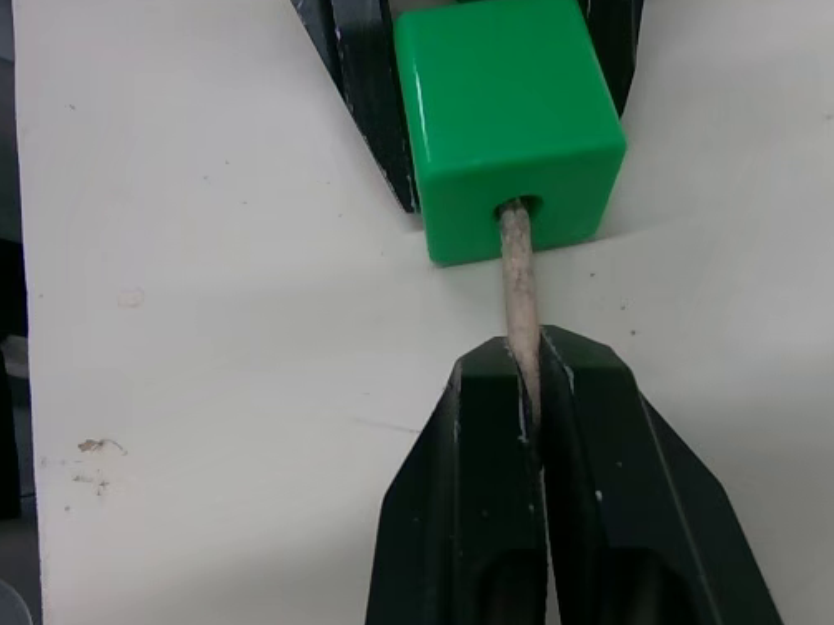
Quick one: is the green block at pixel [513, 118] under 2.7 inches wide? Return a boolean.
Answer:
True
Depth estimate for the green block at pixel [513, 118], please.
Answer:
9.0 centimeters.
